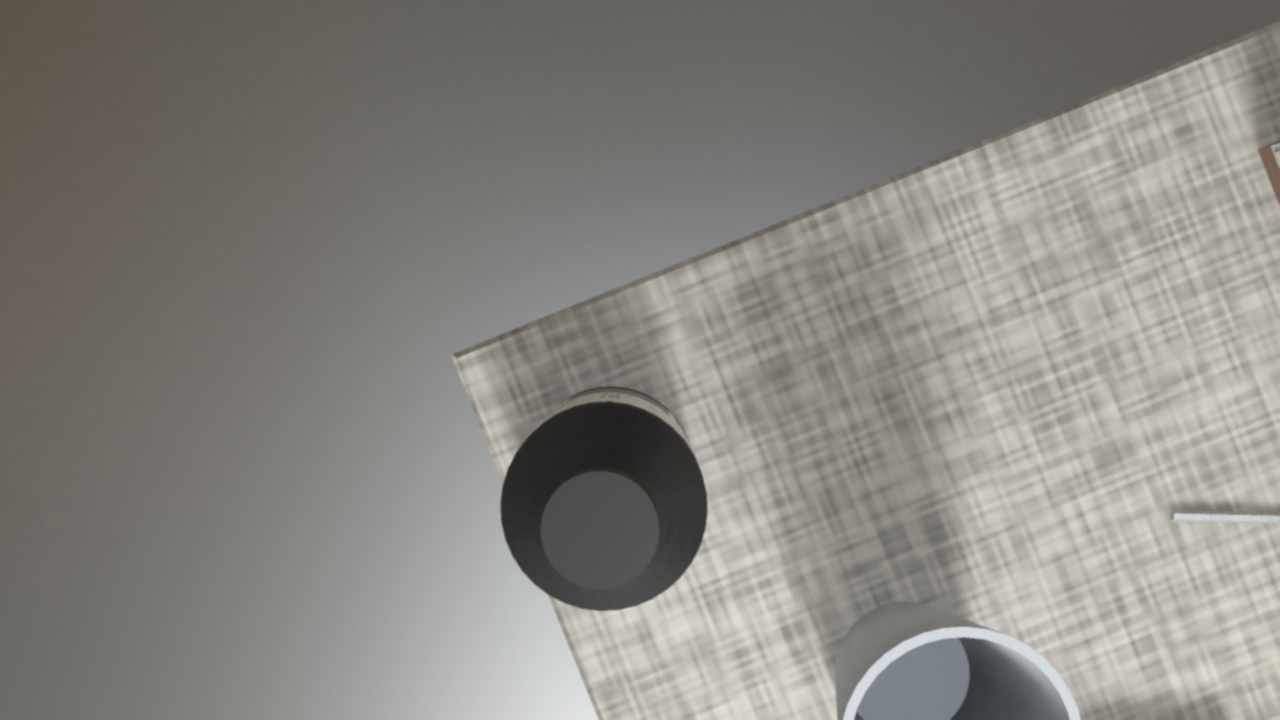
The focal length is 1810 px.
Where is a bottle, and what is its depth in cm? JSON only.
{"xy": [605, 501], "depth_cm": 45.8}
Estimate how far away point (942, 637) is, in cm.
52.1
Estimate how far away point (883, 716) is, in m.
0.629
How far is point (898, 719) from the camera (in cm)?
63.0
